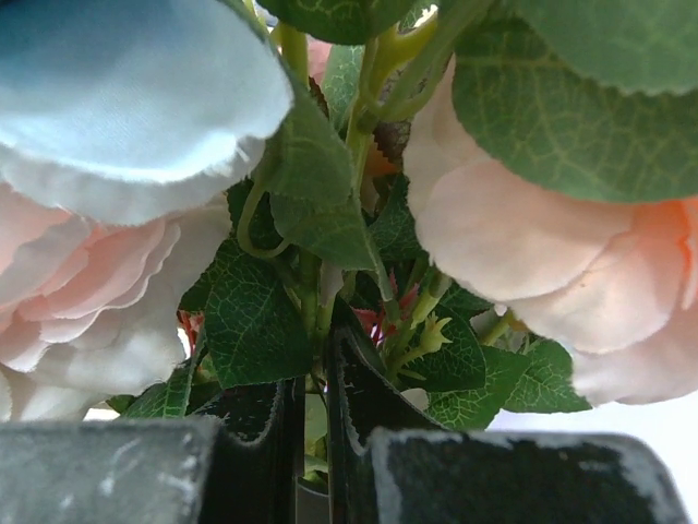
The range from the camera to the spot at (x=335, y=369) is 102 mm.
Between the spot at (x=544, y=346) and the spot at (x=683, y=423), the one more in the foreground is the spot at (x=544, y=346).
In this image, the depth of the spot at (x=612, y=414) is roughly 374 mm.
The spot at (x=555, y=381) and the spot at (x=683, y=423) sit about 265 mm from each other.
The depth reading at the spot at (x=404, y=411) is 80 mm.
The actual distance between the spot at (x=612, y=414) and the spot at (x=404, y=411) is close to 366 mm.
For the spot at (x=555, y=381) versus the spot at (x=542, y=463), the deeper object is the spot at (x=555, y=381).
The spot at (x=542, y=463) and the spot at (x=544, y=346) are 145 mm apart.
